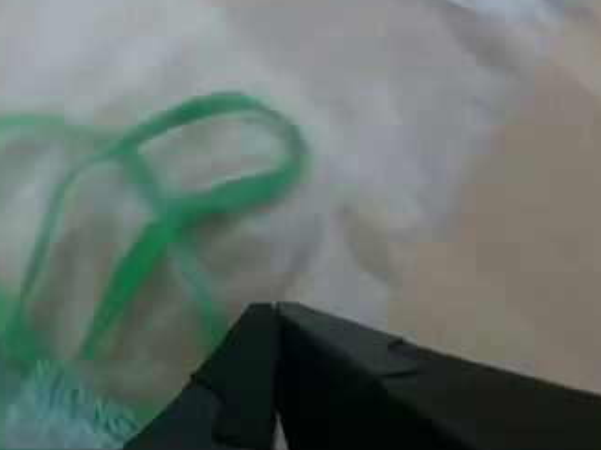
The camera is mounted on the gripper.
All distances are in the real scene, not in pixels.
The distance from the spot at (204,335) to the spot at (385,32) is 7.1 centimeters.
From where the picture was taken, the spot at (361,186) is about 12.0 centimeters away.
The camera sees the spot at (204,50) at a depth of 11.9 centimeters.
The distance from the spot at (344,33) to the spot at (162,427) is 9.0 centimeters.
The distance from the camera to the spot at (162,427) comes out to 6.2 centimeters.
